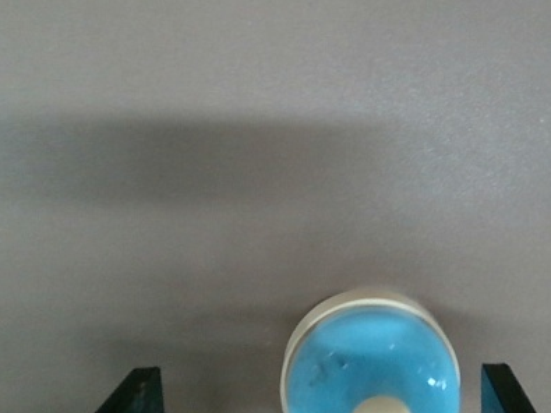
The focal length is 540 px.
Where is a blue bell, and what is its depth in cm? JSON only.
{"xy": [364, 403], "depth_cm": 16.3}
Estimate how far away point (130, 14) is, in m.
0.190
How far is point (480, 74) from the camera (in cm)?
19.8
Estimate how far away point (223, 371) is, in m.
0.200
